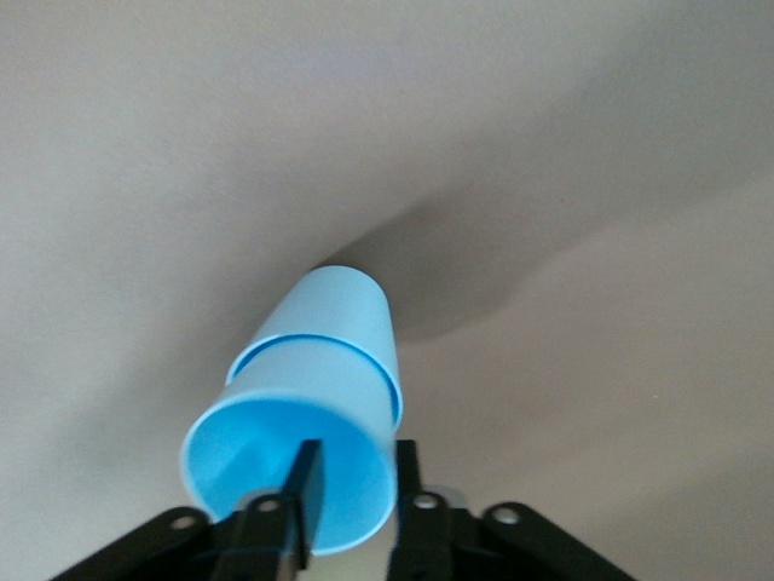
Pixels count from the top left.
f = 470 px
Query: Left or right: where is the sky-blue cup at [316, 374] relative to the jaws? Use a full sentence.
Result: For alignment with the sky-blue cup at [316, 374], the direction of travel is left.
